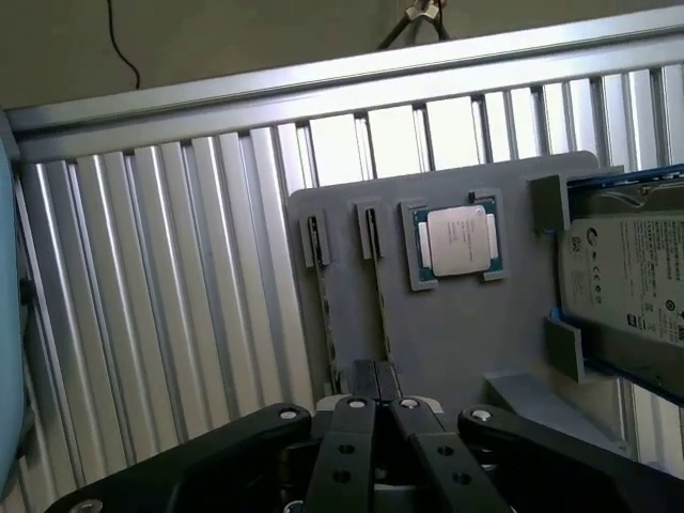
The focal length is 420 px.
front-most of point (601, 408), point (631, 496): point (631, 496)
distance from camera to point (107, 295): 0.293 m
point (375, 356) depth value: 0.288 m
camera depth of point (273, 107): 0.282 m
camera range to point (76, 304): 0.293 m
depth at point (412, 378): 0.289 m
